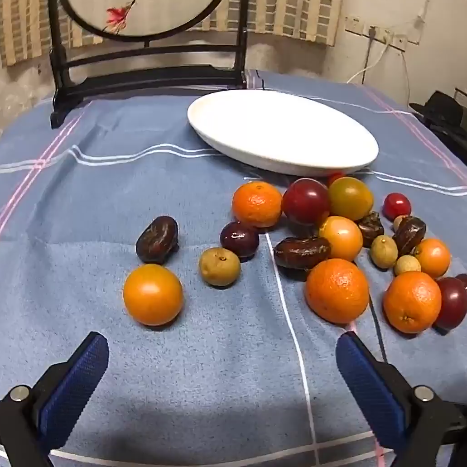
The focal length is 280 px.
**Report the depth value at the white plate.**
36.0 centimetres

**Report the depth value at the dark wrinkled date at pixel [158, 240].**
19.3 centimetres

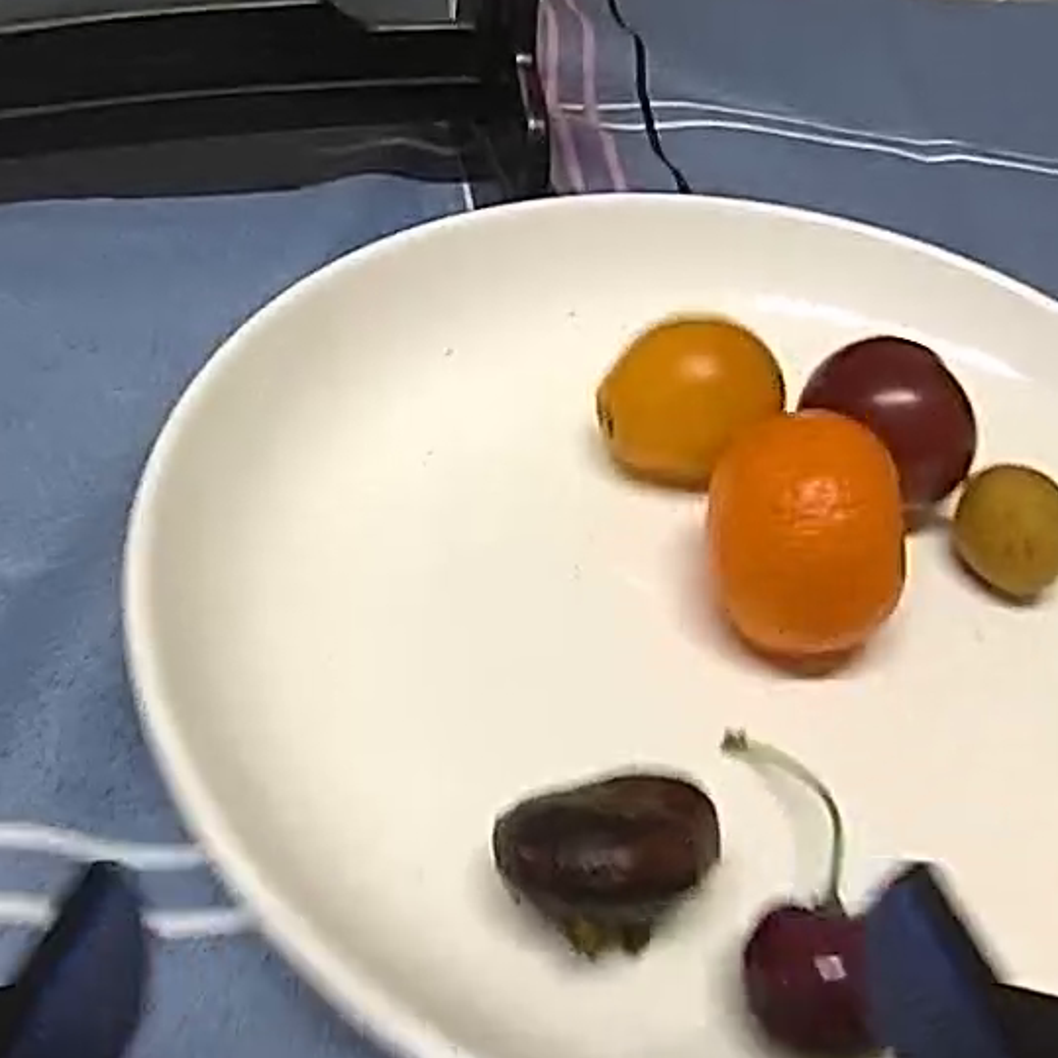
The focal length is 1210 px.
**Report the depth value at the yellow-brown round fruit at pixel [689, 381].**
24.6 centimetres

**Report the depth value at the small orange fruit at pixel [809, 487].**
21.2 centimetres

